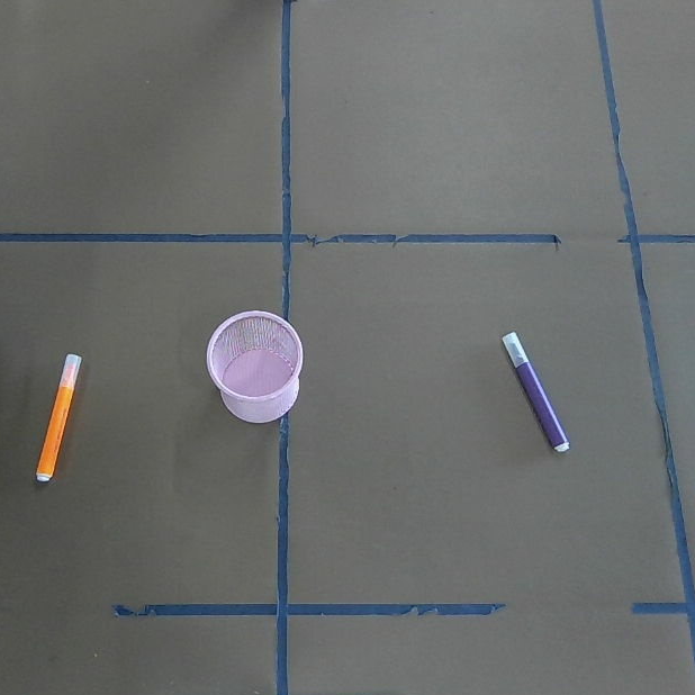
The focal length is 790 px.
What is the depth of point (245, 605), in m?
0.76
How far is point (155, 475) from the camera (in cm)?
80.1
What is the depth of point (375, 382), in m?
0.83
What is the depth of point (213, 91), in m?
0.97
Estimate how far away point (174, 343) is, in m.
0.85
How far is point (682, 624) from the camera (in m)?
0.76
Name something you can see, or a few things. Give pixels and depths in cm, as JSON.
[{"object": "orange highlighter pen", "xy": [53, 439], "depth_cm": 80.3}, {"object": "purple highlighter pen", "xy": [534, 391], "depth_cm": 82.7}]
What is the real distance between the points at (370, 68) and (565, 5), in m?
0.28
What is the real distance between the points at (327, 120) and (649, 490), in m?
0.55
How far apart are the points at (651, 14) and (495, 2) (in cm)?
20.2
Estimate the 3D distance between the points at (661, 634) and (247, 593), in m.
0.40
